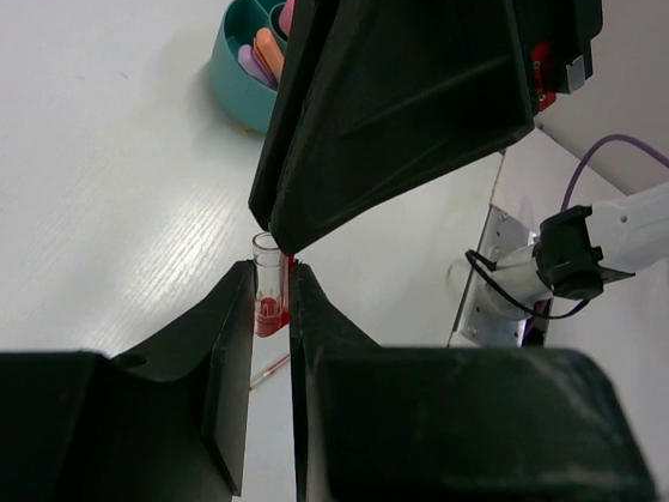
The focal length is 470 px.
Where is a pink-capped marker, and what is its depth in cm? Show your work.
Pixel: (247, 61)
Endpoints: (240, 48), (268, 87)
Size in pixels = sqrt((268 - 240)^2 + (87 - 48)^2) = 48 px
True size ≈ 4.8 cm
Depth = focal length * true size / size in pixels = 470 * 4.8 / 48 = 47.0 cm
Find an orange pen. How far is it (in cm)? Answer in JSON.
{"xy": [266, 46], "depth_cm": 44.4}
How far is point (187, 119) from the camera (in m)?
0.535
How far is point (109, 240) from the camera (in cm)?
45.2
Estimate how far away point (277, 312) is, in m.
0.147
